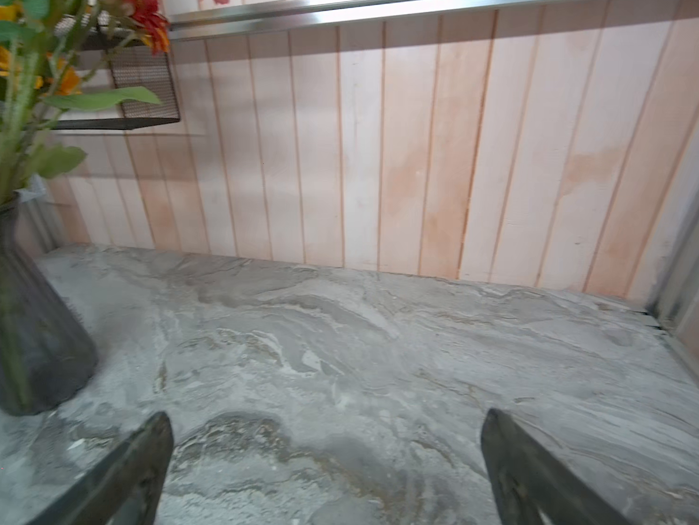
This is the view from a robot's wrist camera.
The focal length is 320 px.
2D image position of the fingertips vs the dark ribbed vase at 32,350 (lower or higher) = lower
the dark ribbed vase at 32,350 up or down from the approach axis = down
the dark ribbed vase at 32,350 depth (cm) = 33.6
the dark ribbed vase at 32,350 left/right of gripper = left
